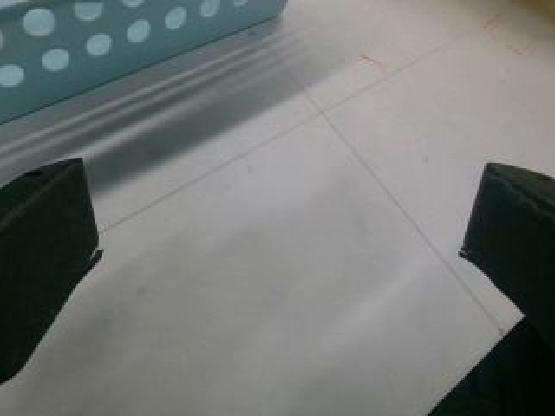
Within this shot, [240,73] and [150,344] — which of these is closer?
[150,344]

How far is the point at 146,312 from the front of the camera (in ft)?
0.380

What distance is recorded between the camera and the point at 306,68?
0.168 meters

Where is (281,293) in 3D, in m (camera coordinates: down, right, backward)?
(0.029, 0.001, -0.127)

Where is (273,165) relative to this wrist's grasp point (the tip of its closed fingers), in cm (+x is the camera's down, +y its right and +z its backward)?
(-1.2, 0.0, -3.8)

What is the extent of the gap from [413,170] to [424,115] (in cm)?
3.0

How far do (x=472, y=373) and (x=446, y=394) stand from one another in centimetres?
1.2

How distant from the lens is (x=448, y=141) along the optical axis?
6.64 inches

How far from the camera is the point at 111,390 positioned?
10.6 cm

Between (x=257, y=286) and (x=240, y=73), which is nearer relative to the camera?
(x=257, y=286)

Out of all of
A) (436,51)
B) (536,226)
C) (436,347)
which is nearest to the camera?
(536,226)

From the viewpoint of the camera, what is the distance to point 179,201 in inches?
5.21

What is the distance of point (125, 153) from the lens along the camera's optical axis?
135 millimetres

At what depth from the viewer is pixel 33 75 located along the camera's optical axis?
0.384 feet

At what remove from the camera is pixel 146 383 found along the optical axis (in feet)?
0.355

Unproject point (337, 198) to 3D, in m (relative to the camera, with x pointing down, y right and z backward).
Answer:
(-0.004, 0.023, -0.146)

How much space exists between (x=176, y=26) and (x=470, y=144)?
13.3 centimetres

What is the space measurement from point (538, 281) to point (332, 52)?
0.447ft

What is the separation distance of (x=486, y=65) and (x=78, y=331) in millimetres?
213

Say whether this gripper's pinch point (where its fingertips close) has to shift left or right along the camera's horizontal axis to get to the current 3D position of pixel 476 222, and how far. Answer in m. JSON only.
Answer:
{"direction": "right", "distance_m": 0.046}

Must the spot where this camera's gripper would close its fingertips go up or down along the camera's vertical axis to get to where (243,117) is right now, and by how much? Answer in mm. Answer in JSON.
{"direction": "up", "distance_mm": 32}

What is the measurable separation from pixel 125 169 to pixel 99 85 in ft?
0.124

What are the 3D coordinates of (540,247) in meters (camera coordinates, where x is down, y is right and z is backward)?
(0.007, 0.047, -0.069)

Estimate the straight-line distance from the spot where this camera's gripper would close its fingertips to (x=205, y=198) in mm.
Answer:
37

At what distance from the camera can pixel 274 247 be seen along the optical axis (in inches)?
5.25

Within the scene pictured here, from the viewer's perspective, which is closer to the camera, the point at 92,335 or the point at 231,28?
the point at 92,335

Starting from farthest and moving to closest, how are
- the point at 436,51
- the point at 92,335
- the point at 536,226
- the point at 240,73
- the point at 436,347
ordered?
1. the point at 436,51
2. the point at 240,73
3. the point at 436,347
4. the point at 92,335
5. the point at 536,226
